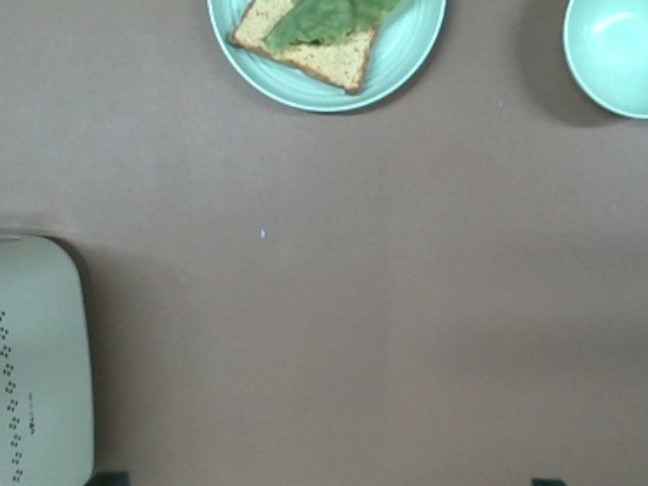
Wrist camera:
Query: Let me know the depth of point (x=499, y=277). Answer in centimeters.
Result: 59 centimeters
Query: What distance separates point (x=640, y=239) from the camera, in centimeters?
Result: 58 centimeters
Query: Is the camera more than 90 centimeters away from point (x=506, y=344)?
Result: no
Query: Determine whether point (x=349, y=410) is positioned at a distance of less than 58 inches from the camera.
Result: yes
